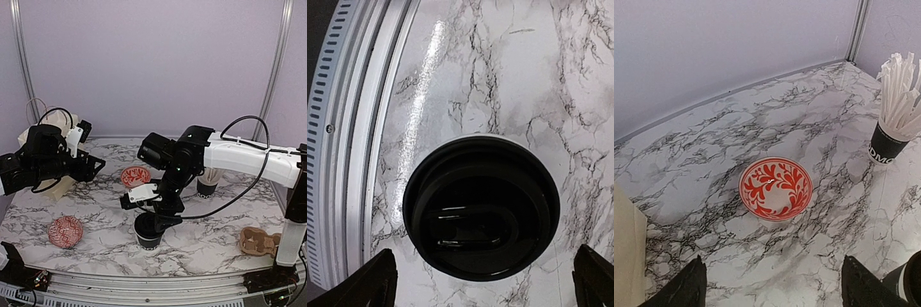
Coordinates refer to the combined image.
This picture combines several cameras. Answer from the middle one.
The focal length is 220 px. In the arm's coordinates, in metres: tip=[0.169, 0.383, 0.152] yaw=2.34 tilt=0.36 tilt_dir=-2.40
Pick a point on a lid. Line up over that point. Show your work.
Lid: at (481, 208)
Going straight down, the gripper lands at: (485, 249)
Offset right in the image: about -0.001 m
Offset up in the image: about 0.025 m
Image right, in the arm's axes = (cos(yaw), sin(yaw)) = (cos(2.34), sin(2.34)) = (-0.696, 0.718)
Image up, in the arm's axes = (-sin(yaw), cos(yaw)) = (-0.718, -0.696)
Move = offset right * image right + offset up * image up = -0.001 * (-0.696, 0.718) + 0.025 * (-0.718, -0.696) = (-0.017, -0.018) m
Goal = tip + move = (0.169, 0.383) + (-0.017, -0.018) = (0.152, 0.365) m
Distance to move = sqrt((-0.017)^2 + (-0.018)^2) = 0.025 m
Lined up before moving (within 0.02 m)? 0.025 >= 0.02, so no
